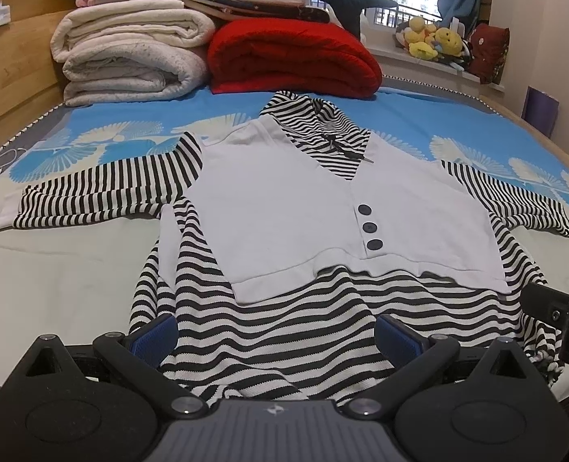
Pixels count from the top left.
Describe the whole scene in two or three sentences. A white garment with black-and-white striped sleeves and collar is spread out on a bed, with its sleeves stretched to the sides. Behind it are folded blankets in cream and red on a blue patterned cover, and some stuffed toys sit near a window. A dark gripper with blue pads on its two fingers is at the bottom of the view.
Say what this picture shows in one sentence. A gripper with blue pads is in front of a white and striped garment laid out on a bed, with folded blankets behind it.
please estimate depth for the red blanket @ (294, 58)
[cm] Roughly is fine. 84 centimeters
how far is the red blanket @ (294, 58) from the spot at (239, 51) in real life
[cm] Roughly is fine. 17 centimeters
Camera distance of the spot at (191, 196) (cm)? Roughly is fine. 42 centimeters
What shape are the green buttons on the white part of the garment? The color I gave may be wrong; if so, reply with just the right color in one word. Black
